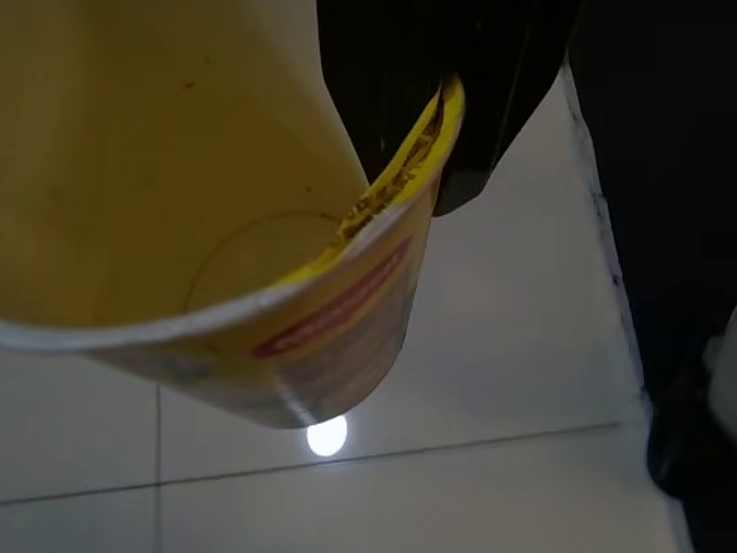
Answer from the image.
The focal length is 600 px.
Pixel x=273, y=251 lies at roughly 14 centimeters from the camera.
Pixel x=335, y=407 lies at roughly 11 centimeters from the camera.
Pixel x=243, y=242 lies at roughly 14 centimeters from the camera.
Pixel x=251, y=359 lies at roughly 7 centimeters from the camera.
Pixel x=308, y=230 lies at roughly 14 centimeters from the camera.
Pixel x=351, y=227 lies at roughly 6 centimeters from the camera.
